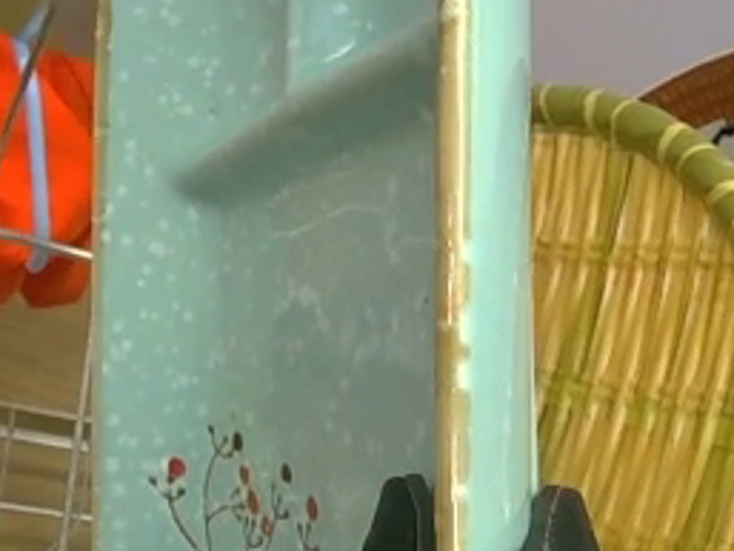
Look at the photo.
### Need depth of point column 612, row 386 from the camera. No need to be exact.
Approximately 21 cm.

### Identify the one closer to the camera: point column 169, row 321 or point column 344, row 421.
Point column 344, row 421.

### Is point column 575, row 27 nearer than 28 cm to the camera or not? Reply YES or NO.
NO.

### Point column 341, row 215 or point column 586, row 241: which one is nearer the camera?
Point column 341, row 215.

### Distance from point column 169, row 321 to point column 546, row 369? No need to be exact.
Approximately 8 cm.

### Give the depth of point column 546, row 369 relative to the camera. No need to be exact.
Approximately 23 cm.

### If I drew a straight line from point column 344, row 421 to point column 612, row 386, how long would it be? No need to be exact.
Approximately 6 cm.

